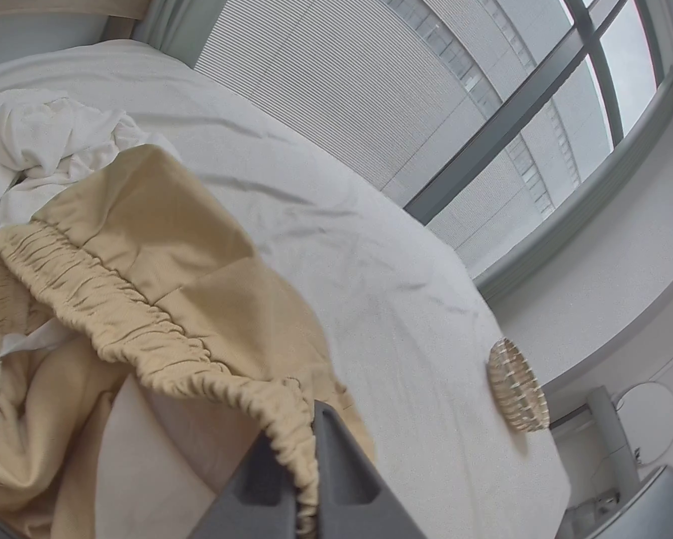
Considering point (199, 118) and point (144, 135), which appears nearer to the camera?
point (144, 135)

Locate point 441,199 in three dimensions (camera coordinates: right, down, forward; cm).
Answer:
(58.8, -38.7, 139.8)

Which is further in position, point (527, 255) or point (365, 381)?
point (527, 255)

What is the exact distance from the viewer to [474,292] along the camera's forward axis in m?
1.250

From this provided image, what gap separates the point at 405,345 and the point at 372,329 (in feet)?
0.272

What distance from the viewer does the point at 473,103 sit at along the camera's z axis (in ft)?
3.846

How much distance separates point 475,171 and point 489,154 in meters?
0.124

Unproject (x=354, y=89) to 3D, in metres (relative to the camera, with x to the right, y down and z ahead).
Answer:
(0.103, -0.811, 1.047)

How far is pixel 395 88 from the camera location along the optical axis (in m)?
1.076

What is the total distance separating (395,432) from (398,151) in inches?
52.03

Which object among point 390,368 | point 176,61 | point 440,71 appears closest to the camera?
point 390,368

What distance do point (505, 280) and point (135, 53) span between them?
2.395m

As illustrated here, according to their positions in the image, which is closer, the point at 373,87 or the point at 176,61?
the point at 176,61

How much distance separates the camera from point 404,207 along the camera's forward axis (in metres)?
1.562

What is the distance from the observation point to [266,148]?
60.4 cm

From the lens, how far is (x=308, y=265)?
392 millimetres

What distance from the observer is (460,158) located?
1351 millimetres

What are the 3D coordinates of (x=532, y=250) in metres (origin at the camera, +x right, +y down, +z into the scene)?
(1.404, -0.129, 1.650)

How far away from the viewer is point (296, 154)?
742 mm

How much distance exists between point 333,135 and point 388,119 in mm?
284

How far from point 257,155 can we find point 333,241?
26.6 centimetres

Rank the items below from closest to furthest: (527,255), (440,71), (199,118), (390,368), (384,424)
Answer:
(384,424) < (390,368) < (199,118) < (440,71) < (527,255)

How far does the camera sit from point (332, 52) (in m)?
0.918
